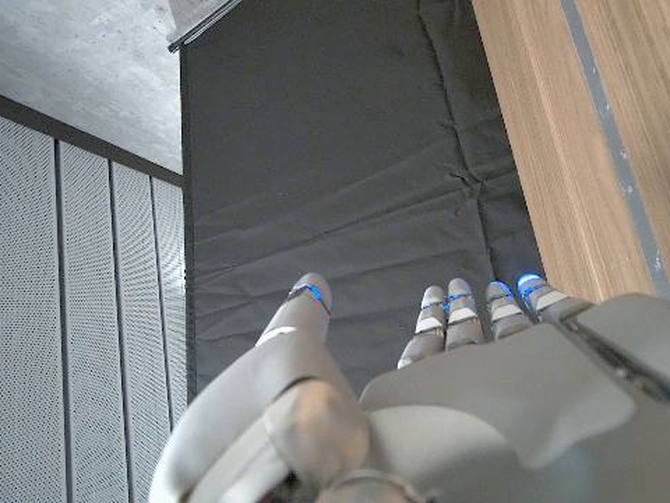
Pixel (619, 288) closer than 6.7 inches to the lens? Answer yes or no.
no

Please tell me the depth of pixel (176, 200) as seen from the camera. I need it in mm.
It's roughly 1935 millimetres from the lens.

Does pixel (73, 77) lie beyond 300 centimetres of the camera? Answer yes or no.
no

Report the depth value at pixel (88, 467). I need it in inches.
I'd estimate 49 inches.

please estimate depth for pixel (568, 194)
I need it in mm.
292 millimetres.

